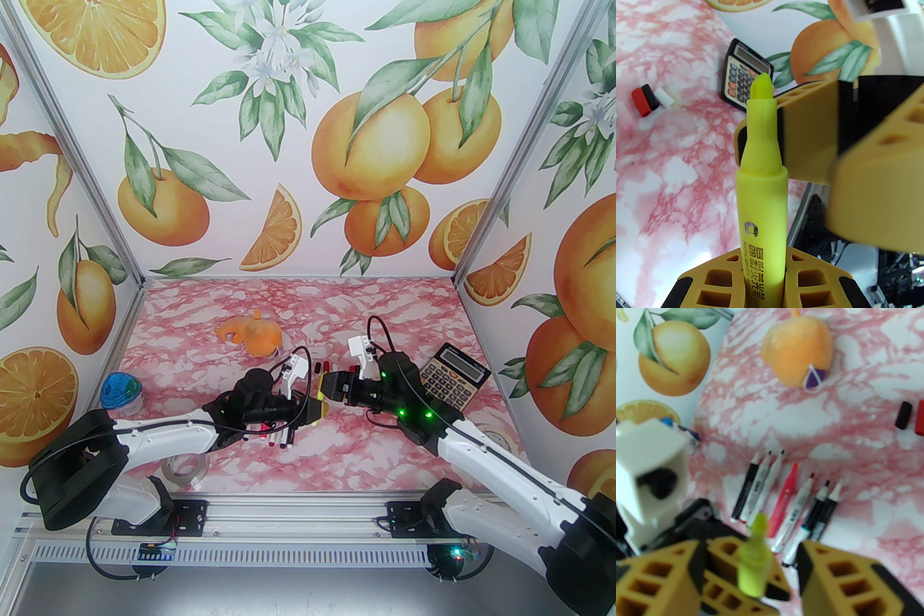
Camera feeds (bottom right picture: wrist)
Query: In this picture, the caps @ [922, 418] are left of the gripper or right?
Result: Right
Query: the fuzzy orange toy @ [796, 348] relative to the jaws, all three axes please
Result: Right by 5.8 centimetres, then up by 7.5 centimetres, then forward by 23.4 centimetres
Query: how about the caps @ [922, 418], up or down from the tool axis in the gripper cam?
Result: Up
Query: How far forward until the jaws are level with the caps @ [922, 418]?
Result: 11.5 centimetres
